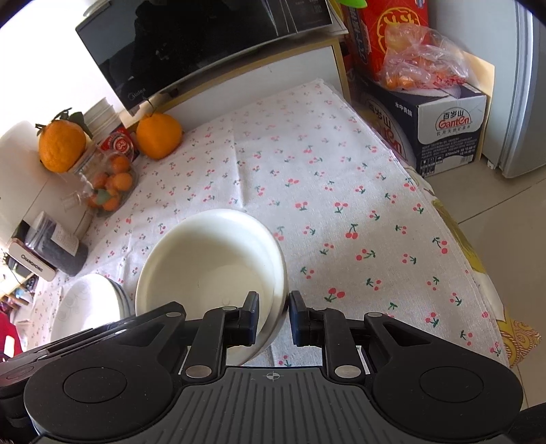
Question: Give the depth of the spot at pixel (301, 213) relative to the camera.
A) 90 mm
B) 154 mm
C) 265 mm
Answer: C

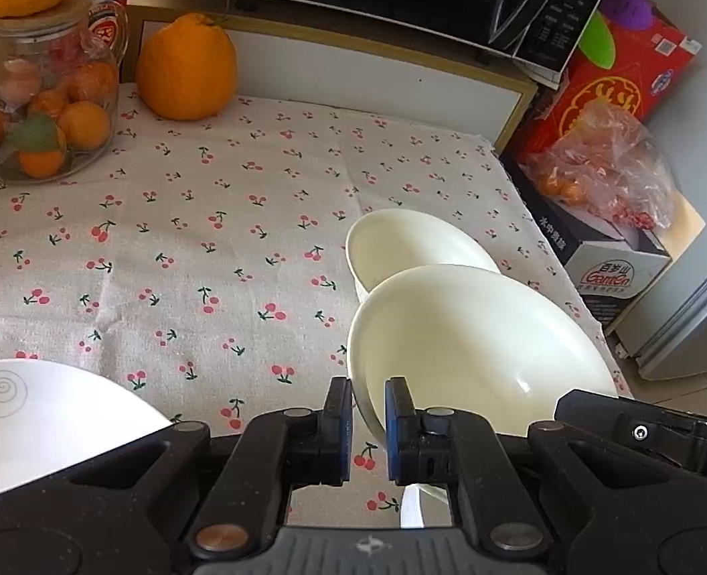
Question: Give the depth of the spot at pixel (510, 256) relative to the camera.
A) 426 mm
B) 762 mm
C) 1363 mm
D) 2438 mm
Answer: A

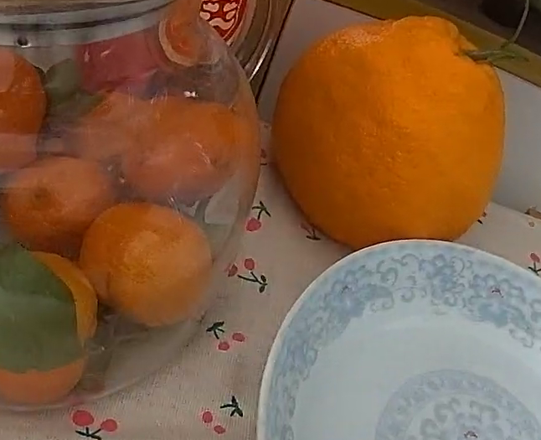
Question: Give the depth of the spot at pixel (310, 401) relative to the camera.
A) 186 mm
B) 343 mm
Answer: A

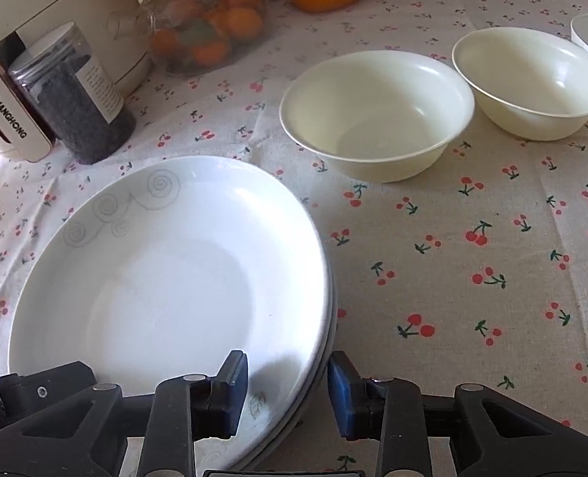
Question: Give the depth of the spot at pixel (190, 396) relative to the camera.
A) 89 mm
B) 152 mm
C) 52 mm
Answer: A

